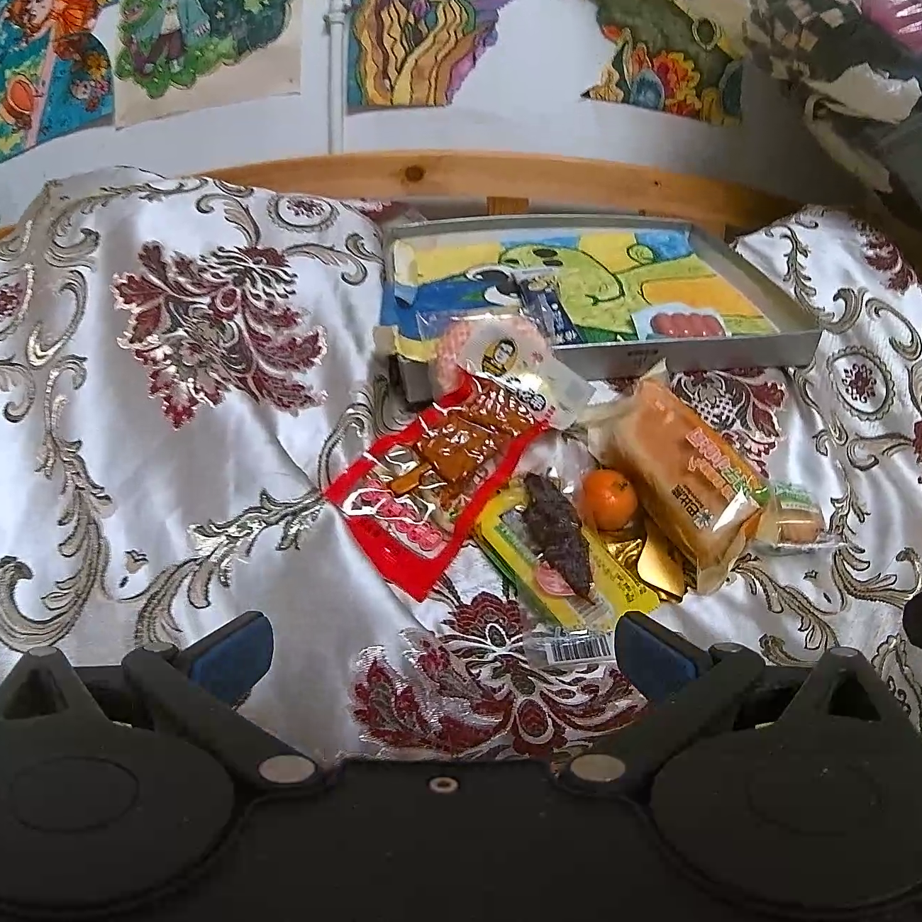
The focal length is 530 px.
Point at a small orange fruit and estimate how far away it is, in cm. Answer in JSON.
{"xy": [608, 494], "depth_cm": 28.9}
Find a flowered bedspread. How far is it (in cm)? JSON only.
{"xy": [108, 440], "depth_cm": 25.5}
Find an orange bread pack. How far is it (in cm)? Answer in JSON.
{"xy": [703, 494], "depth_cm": 25.5}
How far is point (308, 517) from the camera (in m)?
0.247
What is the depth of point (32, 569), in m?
0.201
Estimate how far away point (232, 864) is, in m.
0.042
